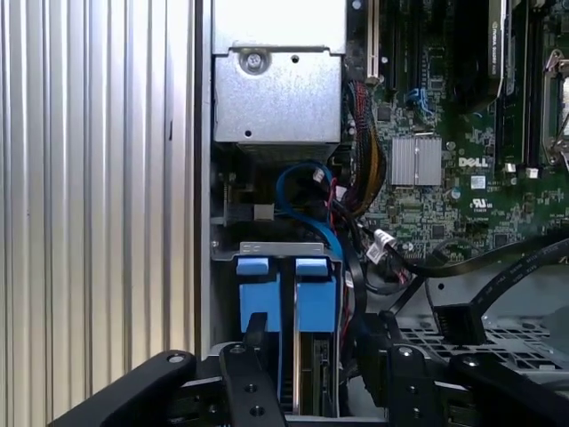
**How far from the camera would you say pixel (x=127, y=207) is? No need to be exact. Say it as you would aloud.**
Thirty-four centimetres.

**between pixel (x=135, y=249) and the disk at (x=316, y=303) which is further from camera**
Pixel (x=135, y=249).

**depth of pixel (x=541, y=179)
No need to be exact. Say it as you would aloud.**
Thirty-two centimetres.

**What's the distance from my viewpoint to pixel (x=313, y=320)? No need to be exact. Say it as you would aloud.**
Eighteen centimetres.

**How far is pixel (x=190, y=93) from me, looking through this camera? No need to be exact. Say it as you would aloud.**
Thirty-four centimetres.

